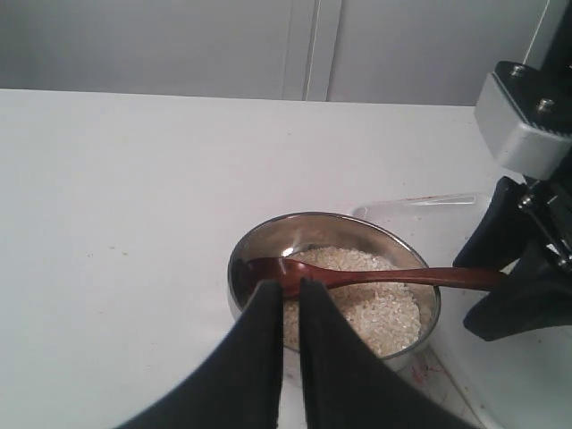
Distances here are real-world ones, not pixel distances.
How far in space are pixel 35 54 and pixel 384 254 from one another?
0.871 meters

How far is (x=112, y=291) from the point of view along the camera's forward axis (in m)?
0.364

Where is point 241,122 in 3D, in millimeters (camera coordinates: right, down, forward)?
(-62, -105, 642)

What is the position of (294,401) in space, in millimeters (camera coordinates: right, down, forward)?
(7, 137, 292)

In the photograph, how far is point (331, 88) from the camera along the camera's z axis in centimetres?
104.4

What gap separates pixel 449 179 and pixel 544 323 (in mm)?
360

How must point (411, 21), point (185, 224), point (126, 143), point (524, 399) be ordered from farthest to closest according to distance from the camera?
point (411, 21), point (126, 143), point (185, 224), point (524, 399)

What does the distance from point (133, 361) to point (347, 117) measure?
49.9 cm

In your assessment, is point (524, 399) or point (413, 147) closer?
point (524, 399)

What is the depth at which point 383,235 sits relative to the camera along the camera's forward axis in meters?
0.365

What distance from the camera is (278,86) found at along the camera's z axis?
102.4 cm

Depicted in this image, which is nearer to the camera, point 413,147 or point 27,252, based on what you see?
point 27,252

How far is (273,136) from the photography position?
61.9cm

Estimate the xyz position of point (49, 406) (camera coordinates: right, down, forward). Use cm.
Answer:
(-15.0, 13.5, 28.3)

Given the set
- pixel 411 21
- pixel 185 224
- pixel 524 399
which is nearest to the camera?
pixel 524 399

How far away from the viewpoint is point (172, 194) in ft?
1.588

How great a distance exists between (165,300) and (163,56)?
0.711m

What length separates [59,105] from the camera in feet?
2.077

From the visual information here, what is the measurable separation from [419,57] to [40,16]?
0.803 metres

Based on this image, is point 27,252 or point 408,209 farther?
point 408,209

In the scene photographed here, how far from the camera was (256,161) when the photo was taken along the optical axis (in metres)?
0.559

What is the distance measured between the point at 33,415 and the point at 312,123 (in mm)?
499

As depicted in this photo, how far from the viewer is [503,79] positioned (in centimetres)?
21.3
